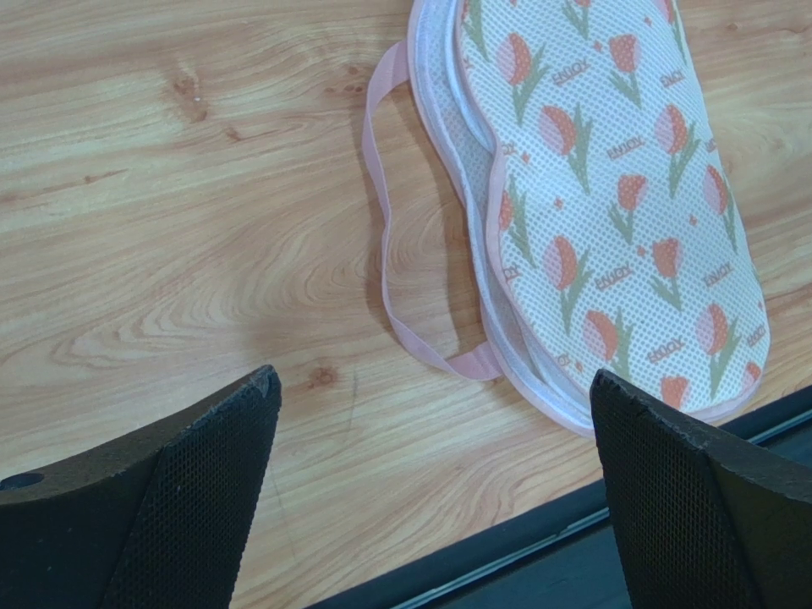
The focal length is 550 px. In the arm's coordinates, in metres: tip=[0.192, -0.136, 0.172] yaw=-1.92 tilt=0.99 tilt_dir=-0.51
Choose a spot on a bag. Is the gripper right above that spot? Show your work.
Bag: at (558, 96)
Going straight down, the gripper lands at: (364, 370)
Error right in the image ~ 0.103 m
Error up in the image ~ 0.157 m
Image right, in the arm's axes = (cos(yaw), sin(yaw)) = (cos(-1.92), sin(-1.92)) = (-0.342, -0.940)
Image up, in the arm's axes = (-sin(yaw), cos(yaw)) = (0.940, -0.342)
Move = error right * image right + error up * image up = 0.103 * (-0.342, -0.940) + 0.157 * (0.940, -0.342) = (0.112, -0.151) m
New position = tip + move = (0.192, -0.136) + (0.112, -0.151) = (0.304, -0.287) m
Distance to move = sqrt(0.112**2 + (-0.151)**2) = 0.188 m
Lined up (within 0.02 m)? 0.188 >= 0.02, so no
